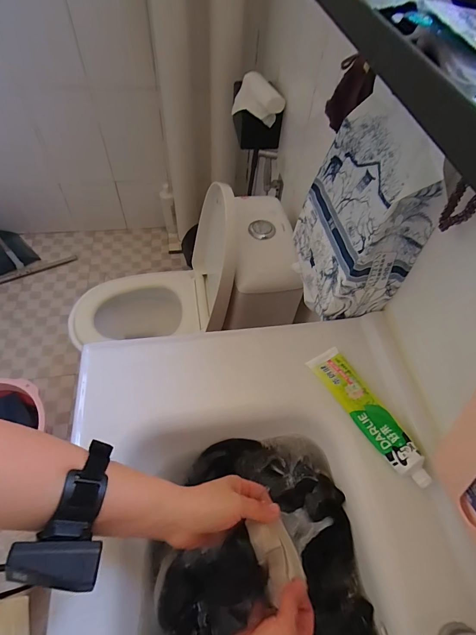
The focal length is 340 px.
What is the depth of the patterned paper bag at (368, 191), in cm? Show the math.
Edges: (415, 121), (319, 317)
Actual size ≈ 33.4 cm
Size in the image = √((415 - 319)² + (317 - 121)²) = 218 px
Distance from the camera = focal length × actual size / size in the image = 340 × 33.4 / 218 = 52.1 cm
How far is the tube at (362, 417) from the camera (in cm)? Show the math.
Edges: (320, 355), (428, 485)
Actual size ≈ 23.1 cm
Size in the image = √((428 - 320)² + (485 - 355)²) = 169 px
Distance from the camera = focal length × actual size / size in the image = 340 × 23.1 / 169 = 46.5 cm
